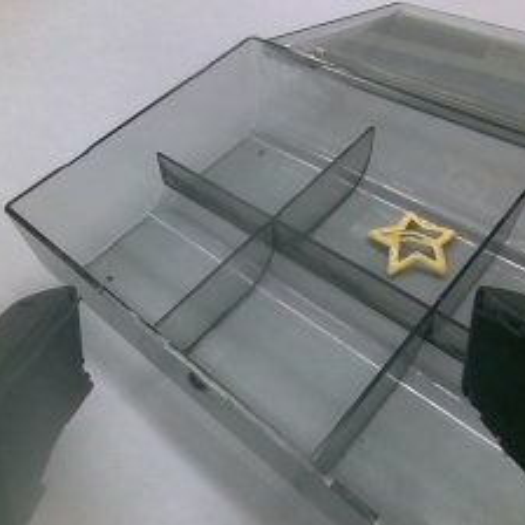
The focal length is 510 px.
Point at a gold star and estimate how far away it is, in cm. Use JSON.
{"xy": [411, 244], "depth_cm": 18.3}
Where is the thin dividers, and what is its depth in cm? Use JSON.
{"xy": [247, 270], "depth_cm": 17.4}
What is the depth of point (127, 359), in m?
0.175
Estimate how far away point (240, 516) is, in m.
0.141
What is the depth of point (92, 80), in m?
0.286
